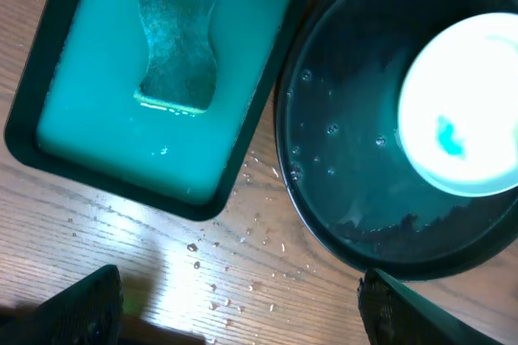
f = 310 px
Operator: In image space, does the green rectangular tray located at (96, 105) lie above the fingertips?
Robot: yes
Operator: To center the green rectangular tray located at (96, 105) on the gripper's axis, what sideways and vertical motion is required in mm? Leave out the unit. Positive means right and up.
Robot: -131, 3
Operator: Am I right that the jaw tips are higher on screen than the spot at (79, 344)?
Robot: yes
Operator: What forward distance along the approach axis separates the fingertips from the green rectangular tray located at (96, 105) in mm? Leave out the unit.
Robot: 209
